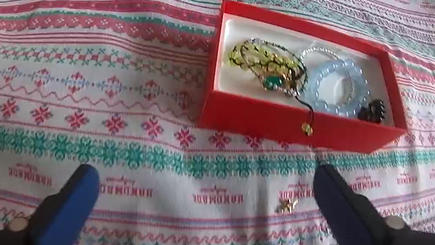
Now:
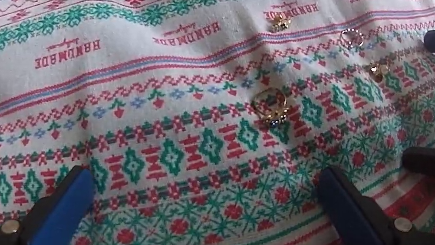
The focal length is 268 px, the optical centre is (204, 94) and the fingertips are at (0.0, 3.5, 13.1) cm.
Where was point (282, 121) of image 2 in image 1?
out of view
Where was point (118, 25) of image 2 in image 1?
[169, 182]
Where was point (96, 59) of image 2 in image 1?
[147, 205]
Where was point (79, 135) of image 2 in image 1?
out of view
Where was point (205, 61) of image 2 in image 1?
[223, 222]
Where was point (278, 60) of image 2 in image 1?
[271, 240]
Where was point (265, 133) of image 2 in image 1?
out of view
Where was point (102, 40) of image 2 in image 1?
[155, 191]
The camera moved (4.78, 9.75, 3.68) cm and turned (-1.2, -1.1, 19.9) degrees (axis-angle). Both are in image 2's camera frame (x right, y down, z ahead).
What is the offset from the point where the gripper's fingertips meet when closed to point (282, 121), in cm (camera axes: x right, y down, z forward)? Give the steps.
In image 1: out of view, so can't triangulate
Depth: about 12.2 cm
Right of the camera: about 3.7 cm
Down from the camera: about 1.3 cm
From the fingertips = (right, down, depth) - fingertips = (3.7, 1.3, 12.2) - (0.0, 3.5, 13.1) = (3.7, -2.2, -0.9) cm
Would the fingertips close on that exact spot? no
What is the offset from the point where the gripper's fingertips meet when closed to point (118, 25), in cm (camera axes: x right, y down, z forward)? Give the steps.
In image 1: (169, 182)
Lens distortion: small
Corrected for the turn = (169, 182) rotated by (1.2, 1.1, -19.9) degrees = (205, 182)
Disparity in y = 182 - 25 = 157 px
Pixels from centre = 182 - 94 = 88 px
Depth = (focal length * move down - pixels from centre * move ahead) / disparity = (268 * 9.75 - 88 * 3.68) / 157 = (2613 - 323.84) / 157 = 2289.16 / 157 = 14.6 cm
Right of the camera: about -5.0 cm
Down from the camera: about -4.0 cm
From the fingertips = (right, down, depth) - fingertips = (-5.0, -4.0, 14.6) - (0.0, 3.5, 13.1) = (-5.0, -7.5, 1.5) cm
Would the fingertips close on that exact spot? no
